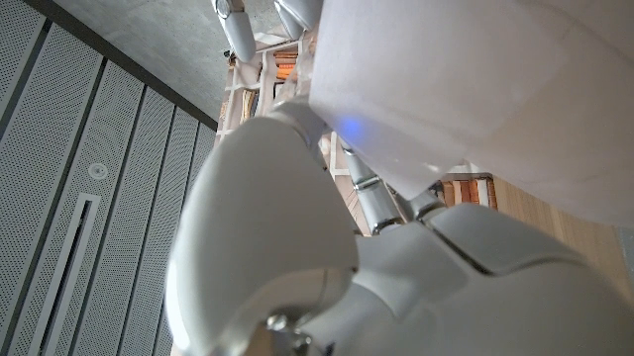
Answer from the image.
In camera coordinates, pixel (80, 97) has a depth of 39 in.
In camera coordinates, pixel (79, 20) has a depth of 39 in.
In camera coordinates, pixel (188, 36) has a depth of 42 in.
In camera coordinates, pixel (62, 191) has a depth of 37 in.
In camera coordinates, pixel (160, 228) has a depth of 51 in.
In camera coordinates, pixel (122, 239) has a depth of 44 in.
